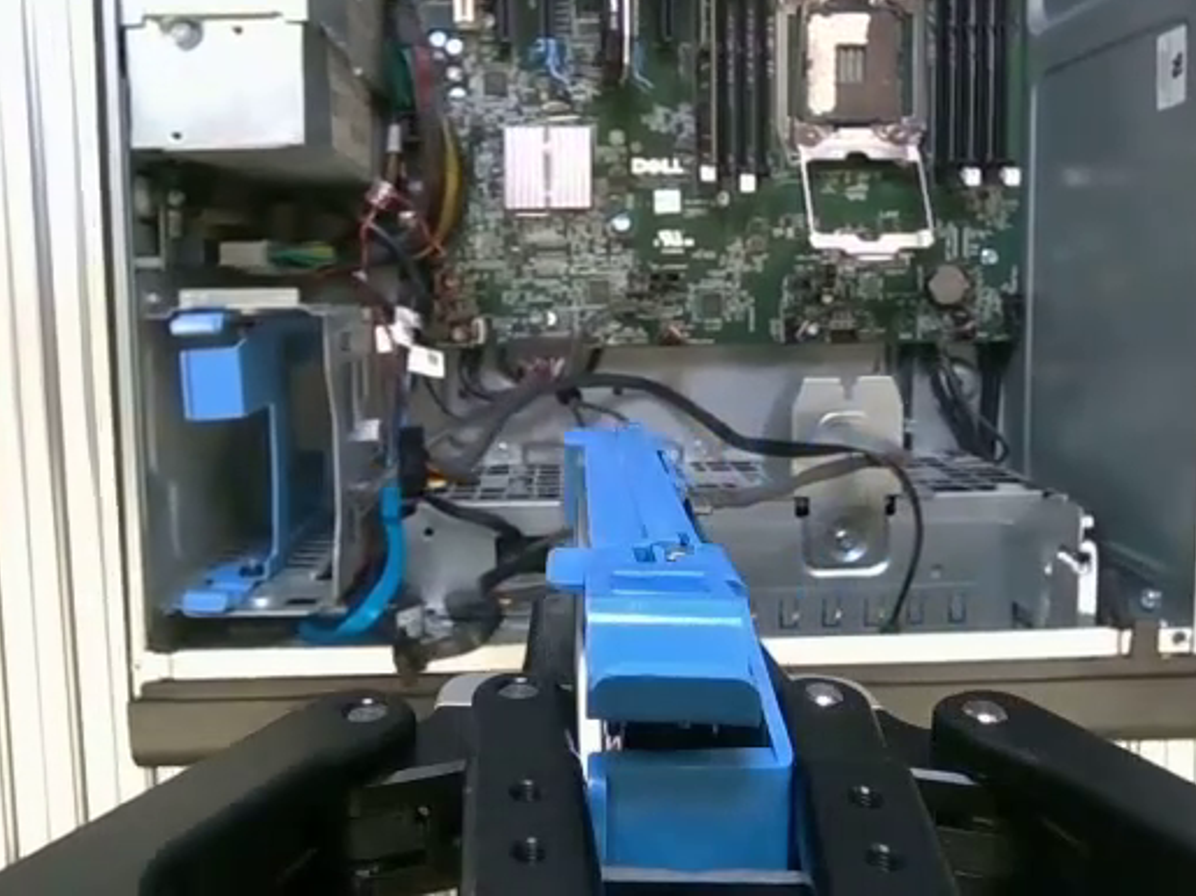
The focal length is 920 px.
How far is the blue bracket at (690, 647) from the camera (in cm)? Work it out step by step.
True span ≈ 2.1 cm
Endpoints: (586, 666), (757, 636)
Apparent span = sqrt((757 - 586)^2 + (666 - 636)^2) = 174 px
Distance = focal length * true span / apparent span = 920 * 2.1 / 174 = 11.1 cm
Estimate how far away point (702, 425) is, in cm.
50.2
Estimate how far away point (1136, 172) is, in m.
0.39
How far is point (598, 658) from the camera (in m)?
0.10
